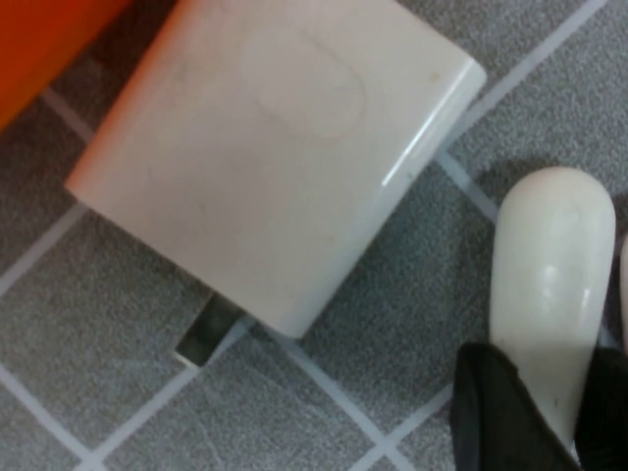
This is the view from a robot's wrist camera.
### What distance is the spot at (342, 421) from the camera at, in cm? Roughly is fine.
about 13 centimeters

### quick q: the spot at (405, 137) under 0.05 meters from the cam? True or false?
false

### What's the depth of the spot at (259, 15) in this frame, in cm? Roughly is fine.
about 8 centimeters

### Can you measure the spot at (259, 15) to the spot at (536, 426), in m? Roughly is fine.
about 0.07 meters

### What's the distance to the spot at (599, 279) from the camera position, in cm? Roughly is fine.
about 11 centimeters

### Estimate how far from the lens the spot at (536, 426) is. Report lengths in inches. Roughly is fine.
about 3 inches

